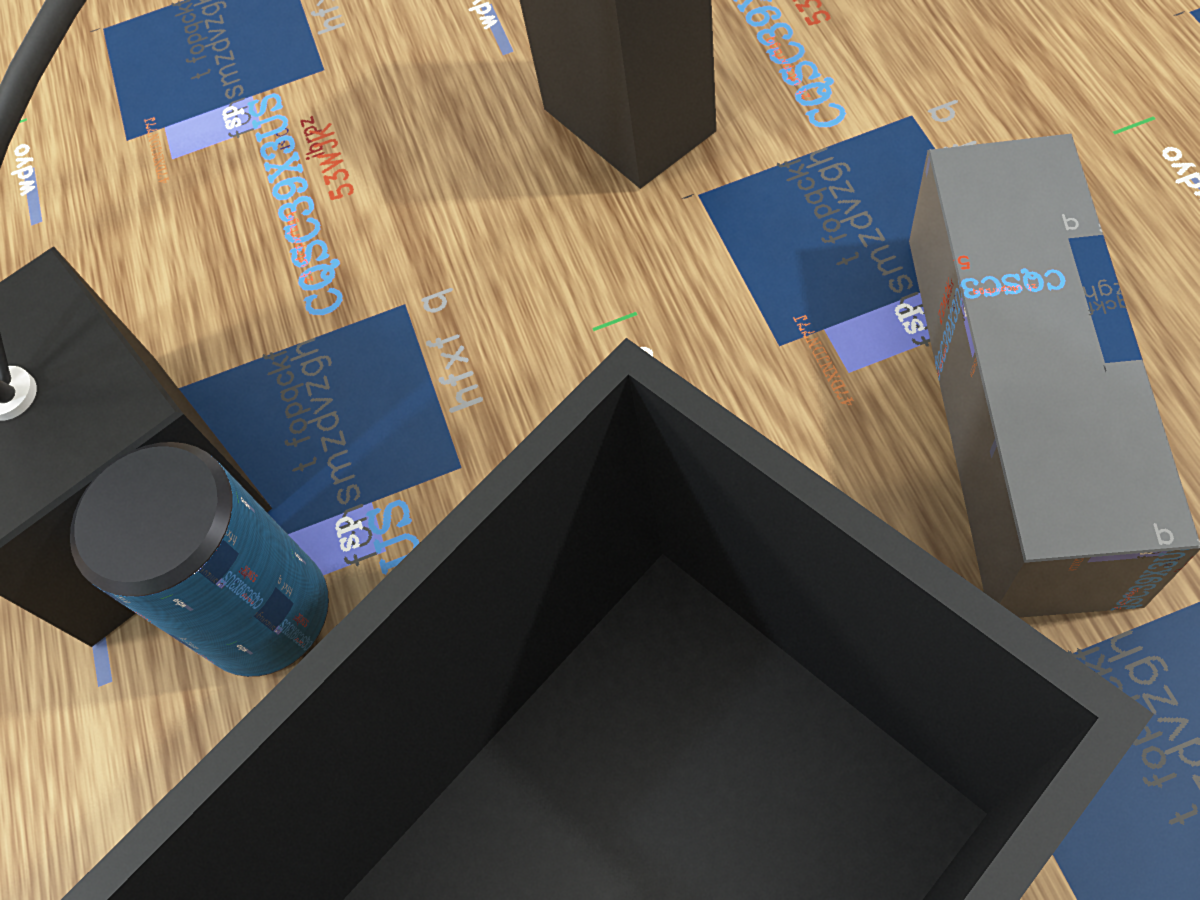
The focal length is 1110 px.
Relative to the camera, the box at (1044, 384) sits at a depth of 46.8cm.
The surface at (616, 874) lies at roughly 46.7cm from the camera.
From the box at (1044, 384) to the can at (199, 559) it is 35.0cm.
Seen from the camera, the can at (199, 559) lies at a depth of 42.6cm.
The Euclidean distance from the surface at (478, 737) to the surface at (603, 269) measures 26.4cm.
